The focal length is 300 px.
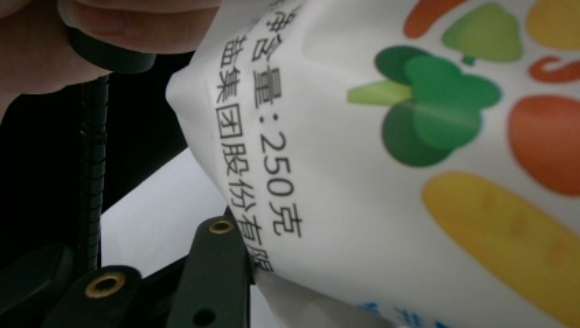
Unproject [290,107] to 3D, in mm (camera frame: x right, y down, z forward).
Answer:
(0, -12, 63)

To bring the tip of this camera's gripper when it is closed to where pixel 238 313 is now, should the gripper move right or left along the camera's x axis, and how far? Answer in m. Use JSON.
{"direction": "left", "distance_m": 0.019}

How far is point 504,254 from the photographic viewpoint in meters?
0.05

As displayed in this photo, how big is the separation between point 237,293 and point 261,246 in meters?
0.01

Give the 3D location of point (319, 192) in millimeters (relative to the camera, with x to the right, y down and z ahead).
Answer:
(6, 6, 64)

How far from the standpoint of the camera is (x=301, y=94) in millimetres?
61

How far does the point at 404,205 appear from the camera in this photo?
5.5 cm

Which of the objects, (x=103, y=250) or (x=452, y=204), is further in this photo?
(x=103, y=250)

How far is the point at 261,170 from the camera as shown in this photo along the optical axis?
0.231 feet

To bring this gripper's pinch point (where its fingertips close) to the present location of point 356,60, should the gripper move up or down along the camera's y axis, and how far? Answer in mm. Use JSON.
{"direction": "up", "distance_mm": 26}

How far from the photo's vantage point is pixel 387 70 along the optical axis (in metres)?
0.05

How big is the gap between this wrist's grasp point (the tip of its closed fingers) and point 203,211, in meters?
0.21

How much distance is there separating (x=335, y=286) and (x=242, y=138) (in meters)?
0.04

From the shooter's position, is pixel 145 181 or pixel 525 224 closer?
pixel 525 224

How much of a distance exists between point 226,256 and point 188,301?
17 mm

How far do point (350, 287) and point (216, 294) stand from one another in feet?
0.10

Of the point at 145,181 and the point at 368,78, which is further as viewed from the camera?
the point at 145,181

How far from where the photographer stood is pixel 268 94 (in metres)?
0.07

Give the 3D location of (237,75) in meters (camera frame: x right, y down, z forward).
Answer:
(-0.013, -0.021, 0.073)

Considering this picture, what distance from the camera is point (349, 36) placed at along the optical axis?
59 millimetres

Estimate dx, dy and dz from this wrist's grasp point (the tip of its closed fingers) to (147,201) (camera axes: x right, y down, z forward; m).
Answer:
(-0.183, 0.040, 0.250)

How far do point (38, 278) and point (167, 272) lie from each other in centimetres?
30.5

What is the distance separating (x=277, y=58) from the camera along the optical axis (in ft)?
0.21

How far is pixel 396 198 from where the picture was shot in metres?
0.06

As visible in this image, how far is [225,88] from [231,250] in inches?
1.71

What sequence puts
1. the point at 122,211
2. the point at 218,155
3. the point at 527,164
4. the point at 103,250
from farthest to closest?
the point at 122,211 > the point at 103,250 > the point at 218,155 > the point at 527,164

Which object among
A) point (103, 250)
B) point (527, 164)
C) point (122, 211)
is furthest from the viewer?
point (122, 211)
